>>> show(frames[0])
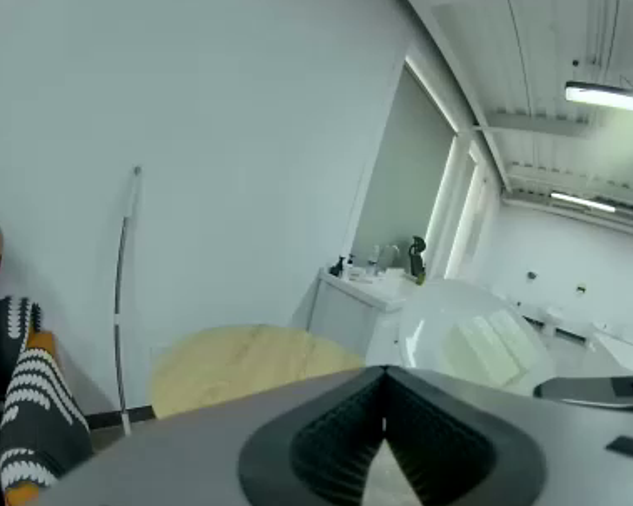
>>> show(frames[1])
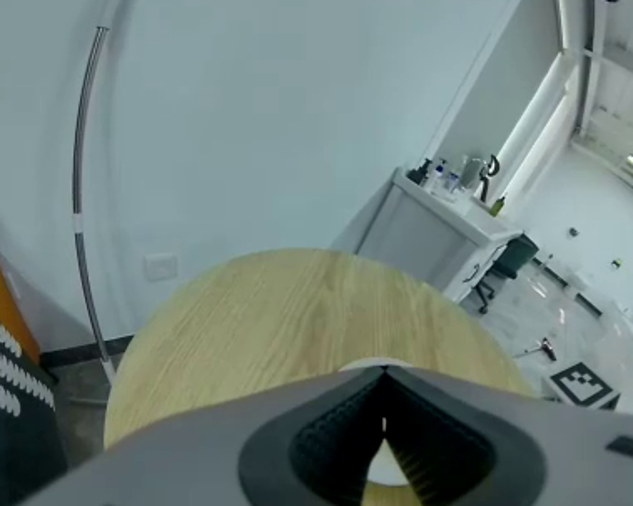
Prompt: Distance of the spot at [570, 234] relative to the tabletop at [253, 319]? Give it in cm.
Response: 521.8 centimeters.

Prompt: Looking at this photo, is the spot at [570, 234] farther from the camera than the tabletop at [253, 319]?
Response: Yes.

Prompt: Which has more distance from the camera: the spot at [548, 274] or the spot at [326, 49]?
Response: The spot at [548, 274].

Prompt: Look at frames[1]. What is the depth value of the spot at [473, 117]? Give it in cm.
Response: 124.0 centimeters.

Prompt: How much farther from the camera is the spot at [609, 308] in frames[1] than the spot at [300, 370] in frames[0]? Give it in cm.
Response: 181.9 centimeters.

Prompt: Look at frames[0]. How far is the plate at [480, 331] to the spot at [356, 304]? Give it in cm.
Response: 116.8 centimeters.

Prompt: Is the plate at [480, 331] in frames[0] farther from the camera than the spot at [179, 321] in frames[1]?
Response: No.

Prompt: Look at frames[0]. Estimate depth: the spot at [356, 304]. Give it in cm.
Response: 131.5 centimeters.

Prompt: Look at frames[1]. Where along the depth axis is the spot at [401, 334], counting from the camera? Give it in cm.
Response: 36.8 centimeters.

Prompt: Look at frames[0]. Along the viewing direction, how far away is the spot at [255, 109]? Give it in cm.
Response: 101.0 centimeters.

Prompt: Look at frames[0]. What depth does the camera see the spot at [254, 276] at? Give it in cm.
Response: 125.1 centimeters.

